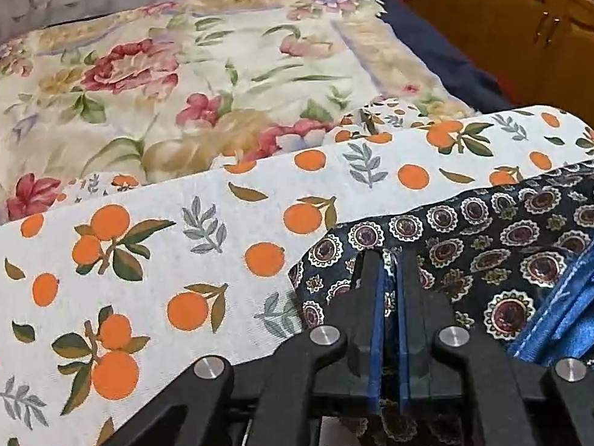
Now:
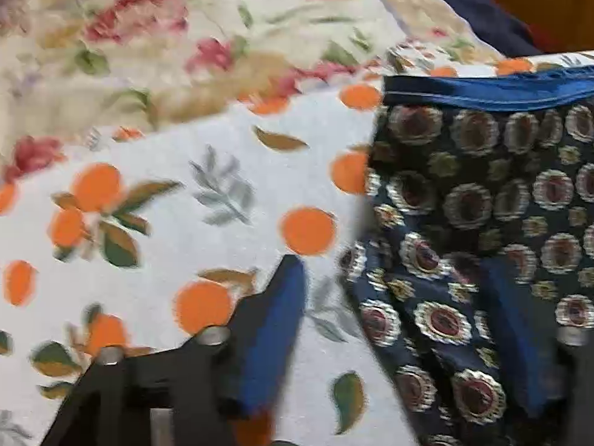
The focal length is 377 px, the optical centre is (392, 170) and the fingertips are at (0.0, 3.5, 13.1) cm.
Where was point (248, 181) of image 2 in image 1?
[223, 222]
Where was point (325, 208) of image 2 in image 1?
[278, 243]
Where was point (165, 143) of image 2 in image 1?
[160, 191]
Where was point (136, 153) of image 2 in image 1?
[138, 198]
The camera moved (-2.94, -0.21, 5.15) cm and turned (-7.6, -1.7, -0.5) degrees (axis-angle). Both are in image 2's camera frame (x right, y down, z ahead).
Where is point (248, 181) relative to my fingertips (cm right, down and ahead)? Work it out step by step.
Same point in image 1: (223, 222)
Lens distortion: too large to triangulate
Estimated depth ≈ 14.9 cm
Right of the camera ≈ -6.0 cm
Down from the camera ≈ 0.5 cm
From the fingertips = (right, down, depth) − fingertips = (-6.0, 0.5, 14.9) − (0.0, 3.5, 13.1) = (-6.0, -3.0, 1.8) cm
If I closed now, would that point be between the fingertips? no
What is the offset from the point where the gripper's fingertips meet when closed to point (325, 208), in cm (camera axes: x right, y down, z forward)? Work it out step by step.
Same point in image 1: (278, 243)
Lens distortion: too large to triangulate
Estimated depth ≈ 15.0 cm
Right of the camera = (x − centre x) × depth / focal length = (325 − 392) × 15.0 / 377 = -2.7 cm
Down from the camera = (y − centre y) × depth / focal length = (208 − 170) × 15.0 / 377 = 1.5 cm
From the fingertips = (right, down, depth) − fingertips = (-2.7, 1.5, 15.0) − (0.0, 3.5, 13.1) = (-2.7, -2.0, 1.9) cm
If I closed now, would that point be between the fingertips? no
